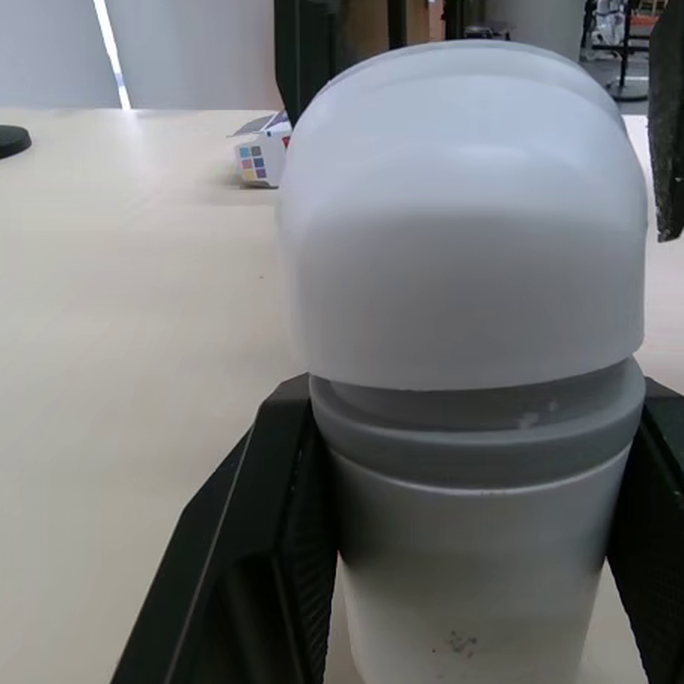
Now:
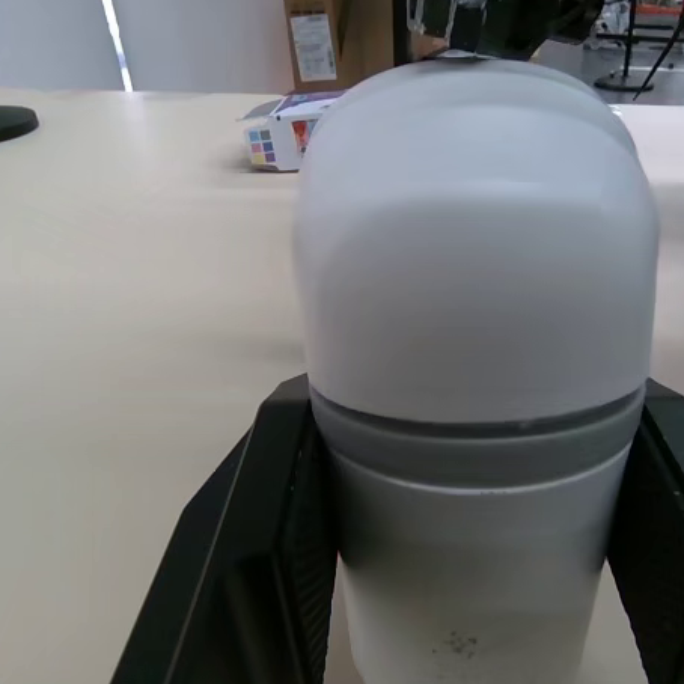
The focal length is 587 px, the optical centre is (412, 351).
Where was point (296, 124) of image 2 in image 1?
[286, 139]
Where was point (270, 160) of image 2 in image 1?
[261, 176]
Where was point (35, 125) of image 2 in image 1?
[28, 144]
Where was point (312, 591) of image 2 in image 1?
on the gripper
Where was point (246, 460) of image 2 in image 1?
on the gripper
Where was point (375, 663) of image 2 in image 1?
on the gripper
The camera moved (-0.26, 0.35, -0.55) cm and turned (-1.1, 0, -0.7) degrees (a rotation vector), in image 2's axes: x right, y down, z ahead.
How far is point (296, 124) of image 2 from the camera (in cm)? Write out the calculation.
Same point in image 1: (286, 139)
Lens distortion: small
Without the rotation = (286, 139) rotated by (1.1, 0, 0.7) degrees = (288, 125)
Shift in x = 288 - 296 = -8 px, too small to triangulate
Estimated depth ≈ 37.2 cm
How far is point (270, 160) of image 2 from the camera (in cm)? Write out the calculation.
Same point in image 1: (261, 176)
Lens distortion: small
Without the rotation = (261, 176) rotated by (1.1, 0, 0.7) degrees = (262, 162)
Shift in x = 262 - 270 = -8 px, too small to triangulate
Estimated depth ≈ 38.3 cm
